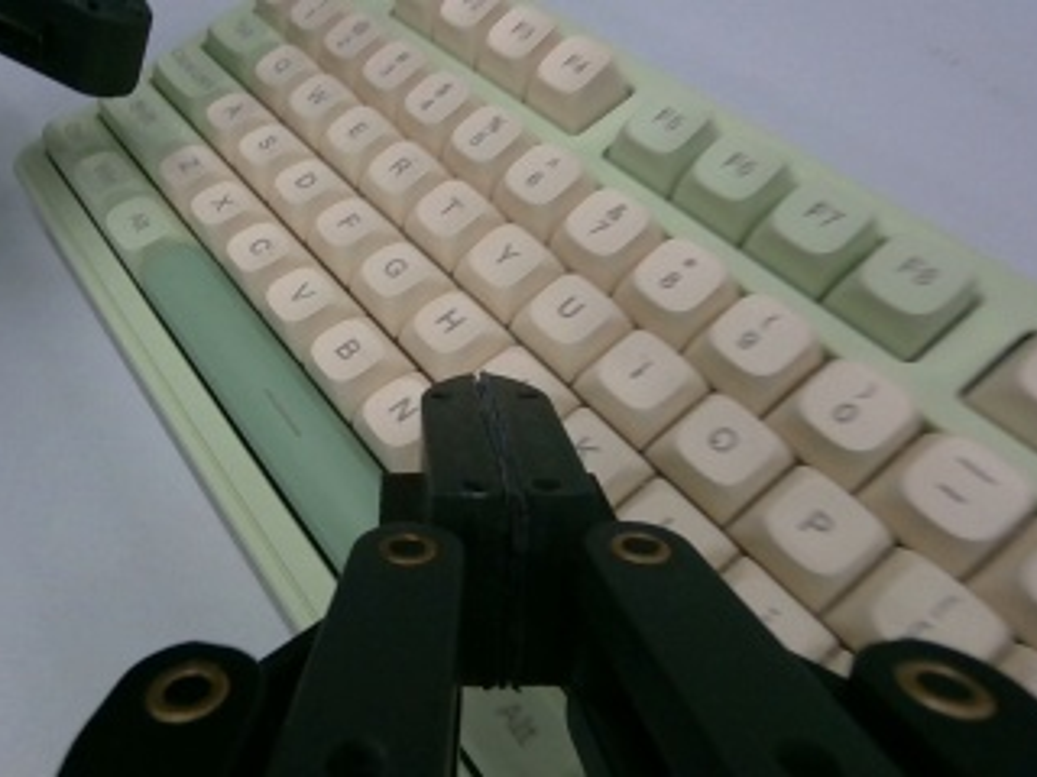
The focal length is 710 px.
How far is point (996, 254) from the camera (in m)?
0.165
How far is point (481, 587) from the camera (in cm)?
7.3
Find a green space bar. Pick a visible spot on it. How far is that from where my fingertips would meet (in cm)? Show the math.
Where the fingertips would meet: pixel (472, 428), depth ≈ 11.2 cm
Green space bar: pixel (251, 390), depth ≈ 14.4 cm
Forward = object depth − fingertip depth = 14.4 − 11.2 = 3.2 cm
Right of the fingertips ≈ -4.3 cm
Down from the fingertips ≈ -0.6 cm
Straight-line distance = √(forward² + right² + down²) = √(3.2² + (-4.3)² + (-0.6)²) = 5.4 cm
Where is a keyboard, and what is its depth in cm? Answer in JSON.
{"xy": [510, 244], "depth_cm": 14.9}
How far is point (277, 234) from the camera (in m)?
0.164
